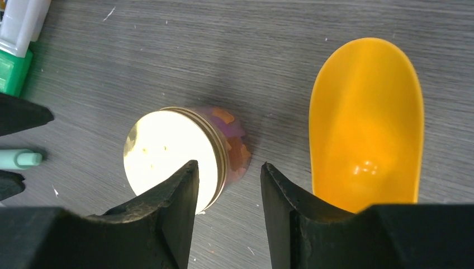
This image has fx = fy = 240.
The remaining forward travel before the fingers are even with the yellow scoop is 1.6 cm.
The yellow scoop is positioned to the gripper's right.
